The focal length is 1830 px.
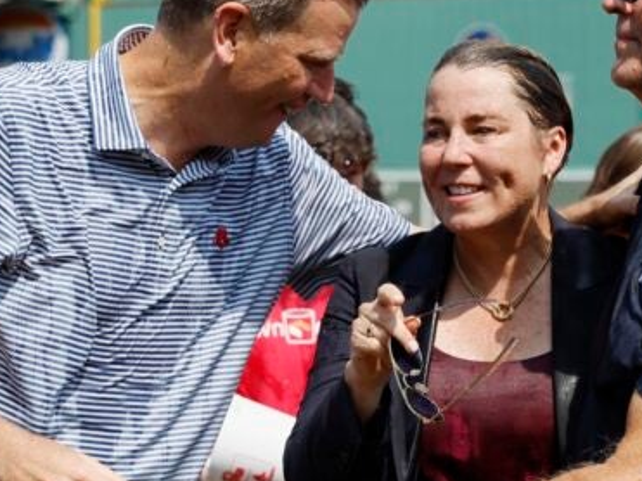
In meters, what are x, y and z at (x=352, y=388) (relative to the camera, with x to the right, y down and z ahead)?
(0.06, 0.27, 3.38)

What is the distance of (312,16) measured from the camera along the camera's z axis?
11.6ft

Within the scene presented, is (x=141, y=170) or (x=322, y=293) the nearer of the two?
(x=141, y=170)

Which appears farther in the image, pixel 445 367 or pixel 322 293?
pixel 322 293

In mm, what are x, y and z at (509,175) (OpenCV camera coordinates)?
(378, -130, 3655)

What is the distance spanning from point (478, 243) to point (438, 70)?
373mm

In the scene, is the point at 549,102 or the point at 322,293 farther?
the point at 322,293

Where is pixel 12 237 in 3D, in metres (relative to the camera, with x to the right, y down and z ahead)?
(-0.57, 0.00, 3.43)

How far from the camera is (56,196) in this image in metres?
3.49

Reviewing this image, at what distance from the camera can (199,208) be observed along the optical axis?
3.69 metres

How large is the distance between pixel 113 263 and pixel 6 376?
29cm

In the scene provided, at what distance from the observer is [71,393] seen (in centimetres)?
353

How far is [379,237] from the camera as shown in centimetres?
410

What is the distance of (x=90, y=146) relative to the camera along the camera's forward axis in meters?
3.55

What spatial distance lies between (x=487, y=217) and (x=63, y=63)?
2.99 ft

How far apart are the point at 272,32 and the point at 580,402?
925mm

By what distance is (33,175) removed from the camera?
11.4 ft

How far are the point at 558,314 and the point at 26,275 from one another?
39.9 inches

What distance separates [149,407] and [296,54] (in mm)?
751

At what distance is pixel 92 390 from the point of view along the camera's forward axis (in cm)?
354

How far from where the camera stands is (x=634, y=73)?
3116 millimetres
